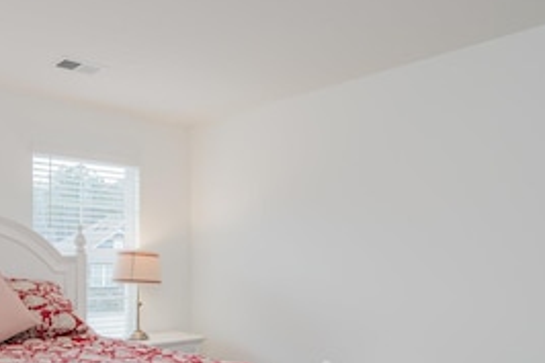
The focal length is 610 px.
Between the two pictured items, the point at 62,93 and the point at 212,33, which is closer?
the point at 212,33

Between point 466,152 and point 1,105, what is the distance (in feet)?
9.08

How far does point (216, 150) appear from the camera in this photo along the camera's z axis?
4.75m

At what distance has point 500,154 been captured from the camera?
10.7ft

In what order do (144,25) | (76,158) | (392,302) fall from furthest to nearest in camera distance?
1. (76,158)
2. (392,302)
3. (144,25)

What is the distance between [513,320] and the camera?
3095 mm

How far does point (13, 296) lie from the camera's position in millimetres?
3127

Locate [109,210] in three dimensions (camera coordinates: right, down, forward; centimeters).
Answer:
(-120, 21, 440)

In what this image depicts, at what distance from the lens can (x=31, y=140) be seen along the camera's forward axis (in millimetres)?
3956

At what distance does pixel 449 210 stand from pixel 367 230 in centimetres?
51

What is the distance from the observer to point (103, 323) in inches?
169

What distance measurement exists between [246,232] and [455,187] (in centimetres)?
158

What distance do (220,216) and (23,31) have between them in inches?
82.5

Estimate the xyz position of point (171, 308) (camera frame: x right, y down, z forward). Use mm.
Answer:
(-797, 995, 4652)

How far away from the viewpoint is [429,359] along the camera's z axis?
3.36m

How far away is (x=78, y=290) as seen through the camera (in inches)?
154

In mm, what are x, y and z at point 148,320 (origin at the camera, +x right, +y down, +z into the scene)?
(-951, 1067, 4521)

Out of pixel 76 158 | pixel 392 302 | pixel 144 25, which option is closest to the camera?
pixel 144 25

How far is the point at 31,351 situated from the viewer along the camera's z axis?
280cm

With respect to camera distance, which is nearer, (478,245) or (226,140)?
(478,245)

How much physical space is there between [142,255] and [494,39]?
244cm

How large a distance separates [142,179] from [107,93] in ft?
2.62

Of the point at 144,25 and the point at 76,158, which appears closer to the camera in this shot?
the point at 144,25
